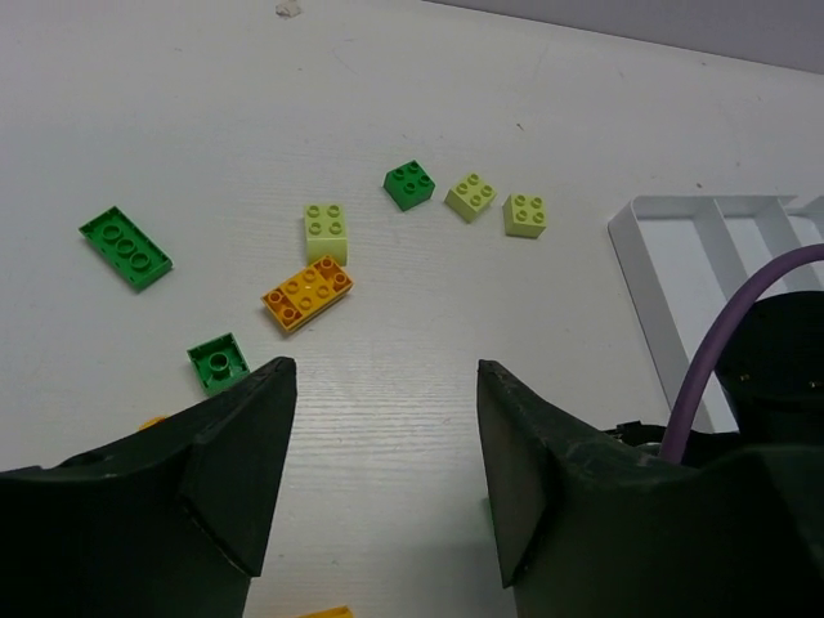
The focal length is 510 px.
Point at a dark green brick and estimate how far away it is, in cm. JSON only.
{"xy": [408, 186], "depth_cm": 43.4}
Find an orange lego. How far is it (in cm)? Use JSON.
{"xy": [309, 294], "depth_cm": 37.8}
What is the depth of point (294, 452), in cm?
34.8
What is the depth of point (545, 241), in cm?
46.5
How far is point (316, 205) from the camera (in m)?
0.406
